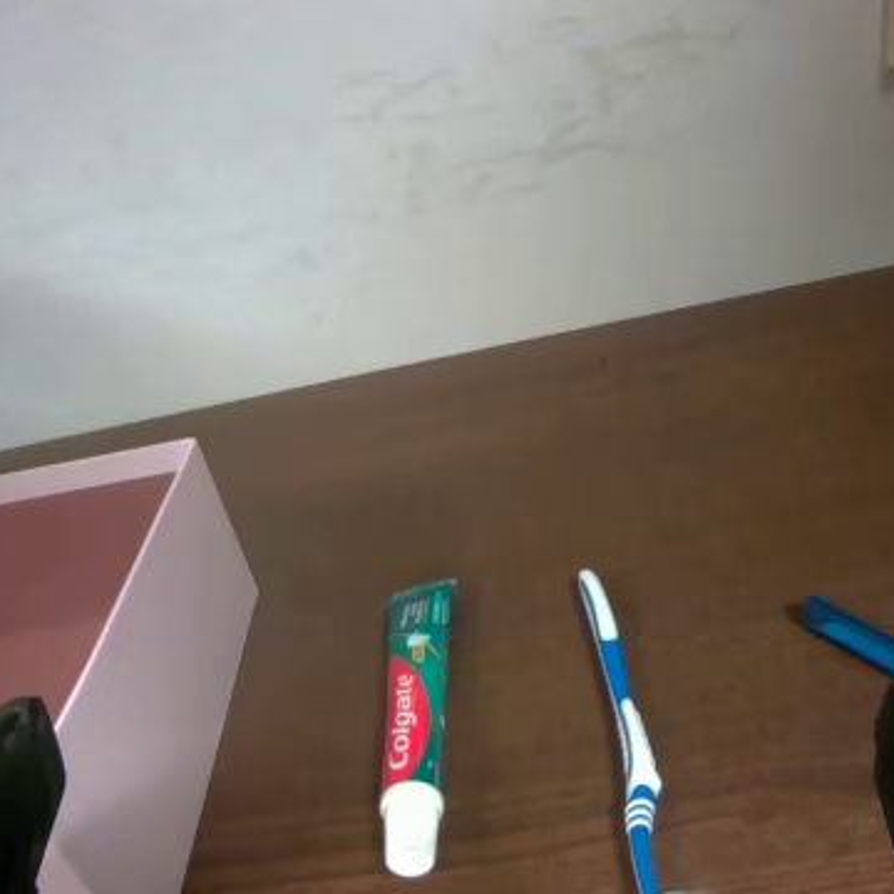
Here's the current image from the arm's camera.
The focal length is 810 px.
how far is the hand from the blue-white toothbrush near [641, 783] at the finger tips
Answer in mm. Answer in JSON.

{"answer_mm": 191}

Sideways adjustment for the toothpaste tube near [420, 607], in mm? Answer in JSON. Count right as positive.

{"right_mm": -12}

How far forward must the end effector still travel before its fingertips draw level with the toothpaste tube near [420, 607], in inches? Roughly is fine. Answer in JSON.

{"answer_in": 9}

